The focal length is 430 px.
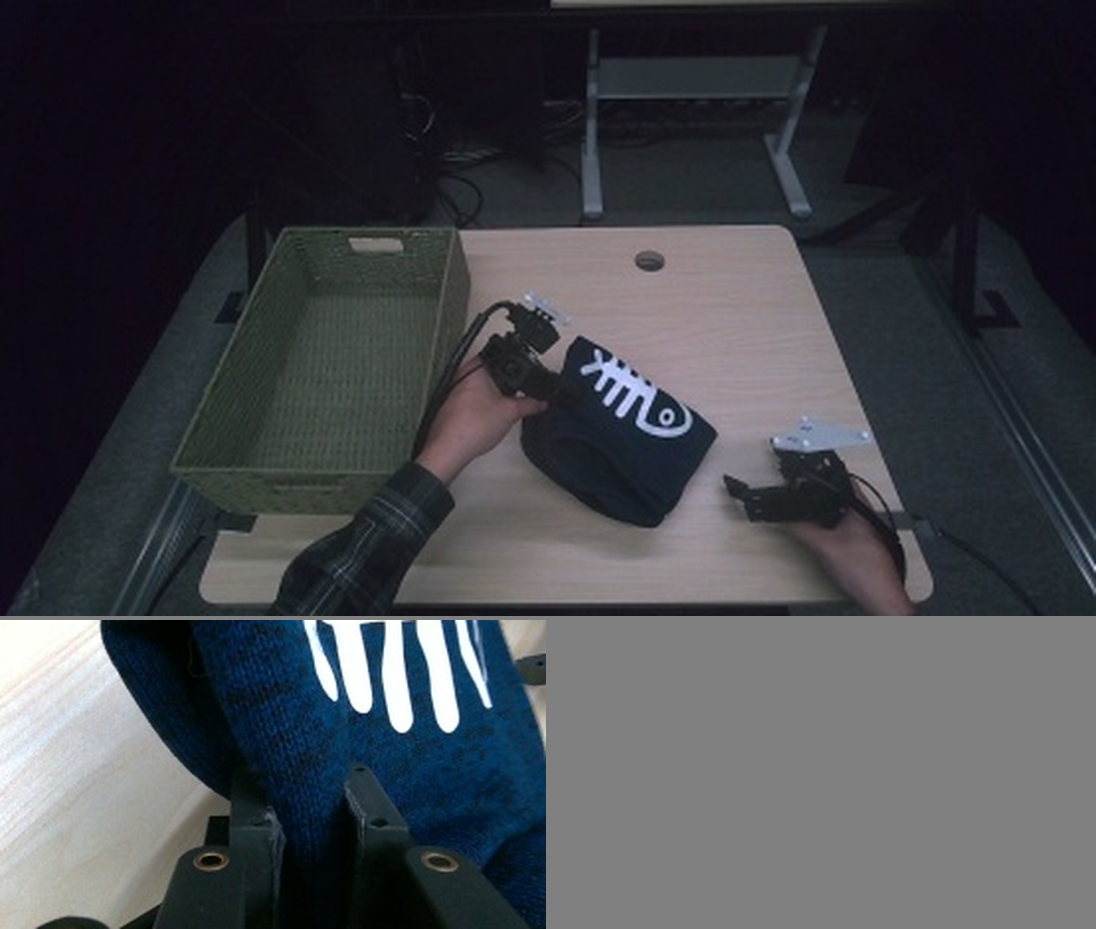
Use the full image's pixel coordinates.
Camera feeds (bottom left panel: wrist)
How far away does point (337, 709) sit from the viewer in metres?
0.10

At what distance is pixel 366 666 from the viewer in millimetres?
128

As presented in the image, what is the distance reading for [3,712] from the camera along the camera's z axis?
0.18m

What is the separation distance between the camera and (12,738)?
0.581ft

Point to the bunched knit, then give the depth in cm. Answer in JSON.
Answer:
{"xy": [396, 727], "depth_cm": 13.7}

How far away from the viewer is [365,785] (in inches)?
3.66

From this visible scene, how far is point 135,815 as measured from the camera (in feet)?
0.61

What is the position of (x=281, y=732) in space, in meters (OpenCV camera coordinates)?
(0.002, -0.008, 0.085)

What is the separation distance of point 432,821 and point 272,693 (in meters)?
0.09

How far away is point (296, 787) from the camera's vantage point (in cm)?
8.7

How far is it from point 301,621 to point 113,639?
0.142 feet

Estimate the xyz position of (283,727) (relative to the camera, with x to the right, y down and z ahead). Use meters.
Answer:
(0.002, -0.009, 0.085)

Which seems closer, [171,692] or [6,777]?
[171,692]

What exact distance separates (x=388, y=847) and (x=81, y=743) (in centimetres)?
15.1

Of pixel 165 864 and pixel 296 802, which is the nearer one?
pixel 296 802

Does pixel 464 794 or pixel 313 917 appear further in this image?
pixel 464 794

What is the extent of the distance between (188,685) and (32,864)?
0.11 m

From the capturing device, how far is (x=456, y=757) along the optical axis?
161 millimetres
